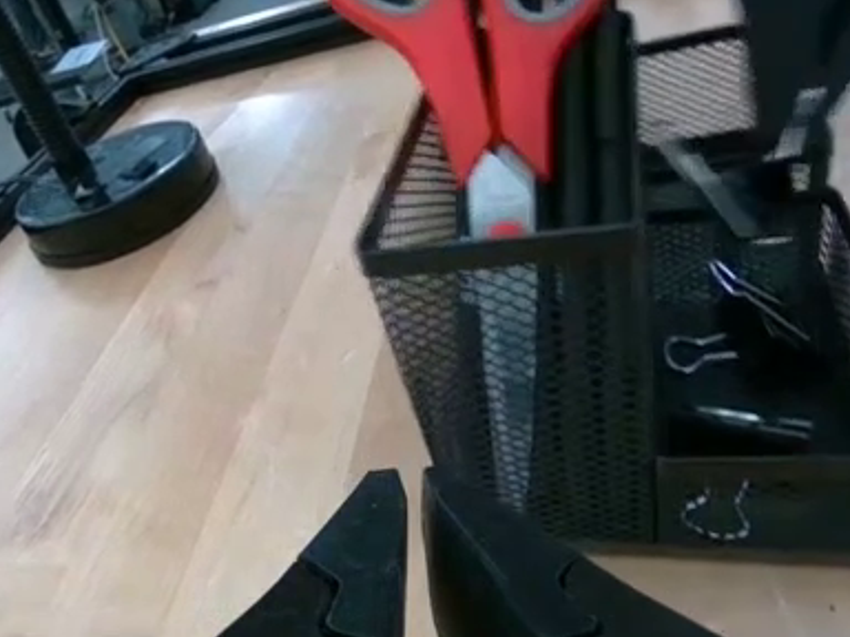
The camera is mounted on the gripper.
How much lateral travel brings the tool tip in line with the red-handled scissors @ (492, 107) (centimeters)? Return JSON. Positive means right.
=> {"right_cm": 2.7}
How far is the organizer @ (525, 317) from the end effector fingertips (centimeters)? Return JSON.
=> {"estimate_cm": 5.5}
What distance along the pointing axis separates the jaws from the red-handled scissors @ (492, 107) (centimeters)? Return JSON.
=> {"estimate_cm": 9.0}
